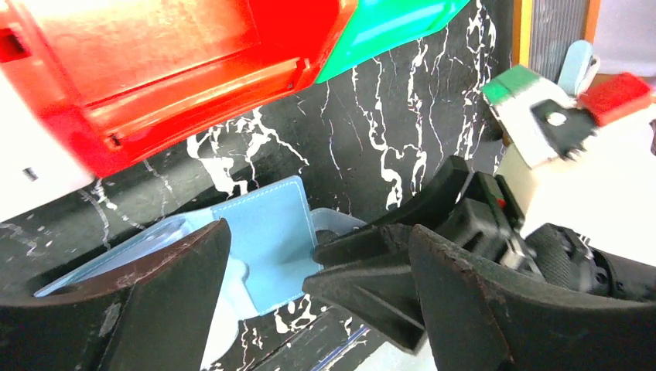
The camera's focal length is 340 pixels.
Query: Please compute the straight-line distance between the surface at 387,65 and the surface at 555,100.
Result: around 149 mm
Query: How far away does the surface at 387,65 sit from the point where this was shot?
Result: around 268 mm
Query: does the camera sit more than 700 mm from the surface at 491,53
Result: no
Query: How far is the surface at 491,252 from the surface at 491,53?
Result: around 283 mm
